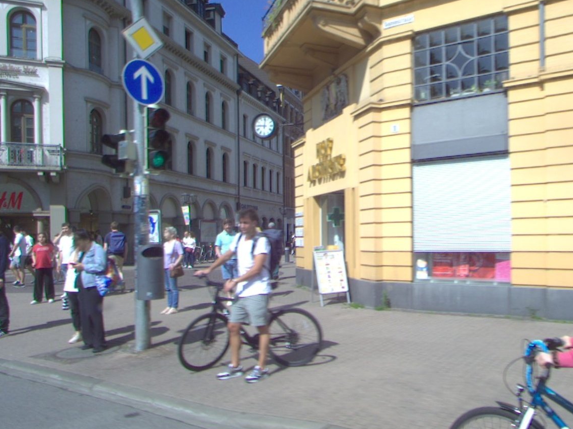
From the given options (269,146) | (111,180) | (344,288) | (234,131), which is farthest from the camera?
(269,146)

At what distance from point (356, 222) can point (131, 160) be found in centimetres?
481

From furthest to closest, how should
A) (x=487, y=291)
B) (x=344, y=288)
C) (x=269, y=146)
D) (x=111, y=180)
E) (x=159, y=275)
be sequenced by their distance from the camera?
(x=269, y=146), (x=111, y=180), (x=344, y=288), (x=487, y=291), (x=159, y=275)

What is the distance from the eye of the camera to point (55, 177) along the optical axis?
23959mm

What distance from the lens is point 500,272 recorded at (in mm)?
8320

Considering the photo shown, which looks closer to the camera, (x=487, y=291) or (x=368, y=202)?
(x=487, y=291)

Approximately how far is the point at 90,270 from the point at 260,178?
126 ft

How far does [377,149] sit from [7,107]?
20770 millimetres

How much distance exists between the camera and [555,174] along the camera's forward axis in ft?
24.6

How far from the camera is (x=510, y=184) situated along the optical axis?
813cm

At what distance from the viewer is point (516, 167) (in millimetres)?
7955

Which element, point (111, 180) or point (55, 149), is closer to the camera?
point (55, 149)

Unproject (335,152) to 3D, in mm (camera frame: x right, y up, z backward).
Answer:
(1150, 1378, -11414)

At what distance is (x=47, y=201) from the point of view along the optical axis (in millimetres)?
24665

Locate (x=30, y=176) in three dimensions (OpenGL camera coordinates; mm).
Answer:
(-11454, 1636, -24515)

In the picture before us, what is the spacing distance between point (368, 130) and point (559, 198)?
3801 mm

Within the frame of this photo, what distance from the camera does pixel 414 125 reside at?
364 inches

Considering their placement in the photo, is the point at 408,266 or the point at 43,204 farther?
the point at 43,204

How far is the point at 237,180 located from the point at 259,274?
36104 millimetres

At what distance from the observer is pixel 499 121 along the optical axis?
823 cm

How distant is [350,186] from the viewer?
34.8ft

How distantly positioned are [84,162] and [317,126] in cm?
1629

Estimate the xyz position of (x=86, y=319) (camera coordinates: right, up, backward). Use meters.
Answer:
(-2.75, -1.42, -7.36)
